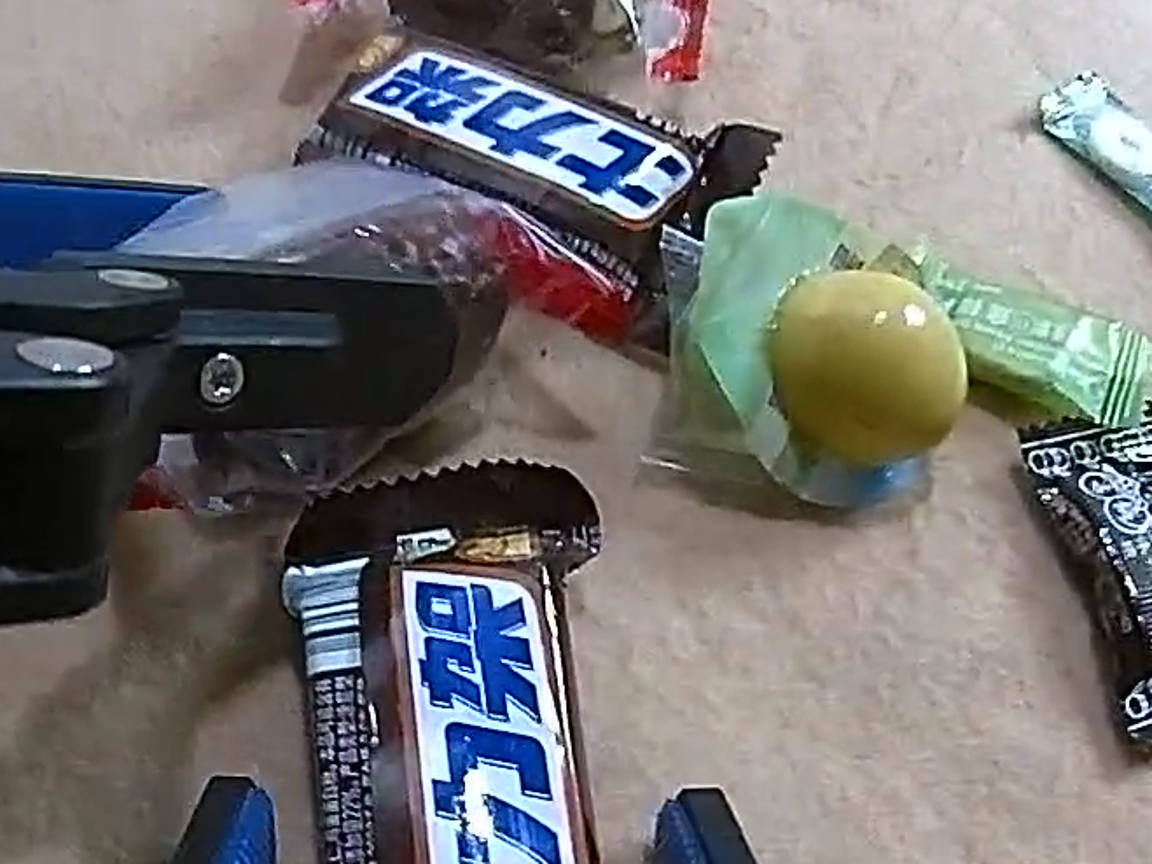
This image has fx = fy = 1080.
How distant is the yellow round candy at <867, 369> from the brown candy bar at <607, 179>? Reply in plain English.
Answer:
Going straight from the brown candy bar at <607, 179> to the yellow round candy at <867, 369> covers 5.0 cm.
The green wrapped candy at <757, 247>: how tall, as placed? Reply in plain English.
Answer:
In this pose, the height of the green wrapped candy at <757, 247> is 2.7 cm.
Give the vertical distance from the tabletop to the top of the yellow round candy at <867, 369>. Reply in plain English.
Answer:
Measured up from the tabletop, the highest point of the yellow round candy at <867, 369> is at 2.3 cm.
